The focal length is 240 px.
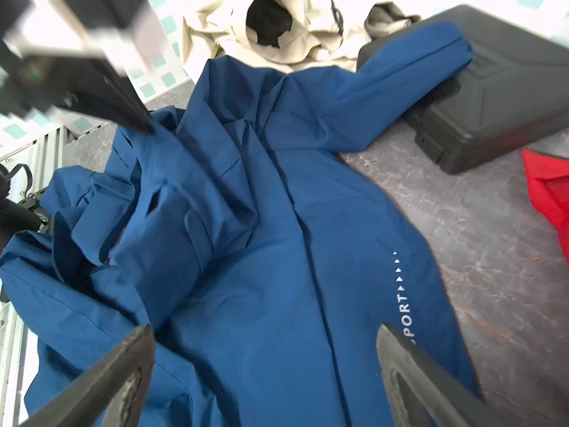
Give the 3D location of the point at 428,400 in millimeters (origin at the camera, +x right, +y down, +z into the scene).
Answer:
(41, 50, 73)

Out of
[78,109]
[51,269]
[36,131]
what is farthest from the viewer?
[36,131]

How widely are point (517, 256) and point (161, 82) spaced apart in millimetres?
729

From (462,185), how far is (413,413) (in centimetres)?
30.0

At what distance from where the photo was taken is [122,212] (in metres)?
0.253

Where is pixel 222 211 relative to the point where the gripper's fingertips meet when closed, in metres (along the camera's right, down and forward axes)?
(-0.057, -0.051, 0.141)

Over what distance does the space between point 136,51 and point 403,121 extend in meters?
0.364

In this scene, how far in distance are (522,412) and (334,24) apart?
0.549 metres

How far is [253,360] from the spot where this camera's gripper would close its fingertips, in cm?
16.7

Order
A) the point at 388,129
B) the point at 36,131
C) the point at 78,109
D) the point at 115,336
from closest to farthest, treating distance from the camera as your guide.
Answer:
the point at 78,109, the point at 115,336, the point at 388,129, the point at 36,131

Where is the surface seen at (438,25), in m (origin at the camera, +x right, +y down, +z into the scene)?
(0.173, -0.199, 0.280)

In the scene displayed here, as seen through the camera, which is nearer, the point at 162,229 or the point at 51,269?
the point at 162,229

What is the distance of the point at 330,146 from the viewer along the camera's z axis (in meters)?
0.315

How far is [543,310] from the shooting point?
23.9cm

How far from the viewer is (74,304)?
231 mm

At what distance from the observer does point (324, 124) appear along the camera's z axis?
321mm

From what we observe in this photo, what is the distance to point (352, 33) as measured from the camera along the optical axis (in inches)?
17.02

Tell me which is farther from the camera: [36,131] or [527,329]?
[36,131]

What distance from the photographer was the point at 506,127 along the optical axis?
0.270 metres

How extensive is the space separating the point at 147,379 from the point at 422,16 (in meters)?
0.632

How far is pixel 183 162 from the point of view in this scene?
0.228m

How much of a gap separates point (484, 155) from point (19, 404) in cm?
59.8

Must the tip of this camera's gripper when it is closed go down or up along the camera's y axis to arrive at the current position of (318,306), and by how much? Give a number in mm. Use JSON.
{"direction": "down", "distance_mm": 41}

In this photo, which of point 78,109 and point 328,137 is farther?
point 328,137

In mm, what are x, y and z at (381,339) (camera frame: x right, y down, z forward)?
(38, 46, 98)

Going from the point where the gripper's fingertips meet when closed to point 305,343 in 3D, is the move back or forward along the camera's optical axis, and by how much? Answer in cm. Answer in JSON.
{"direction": "forward", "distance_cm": 14.2}

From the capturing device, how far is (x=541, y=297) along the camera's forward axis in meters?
0.244
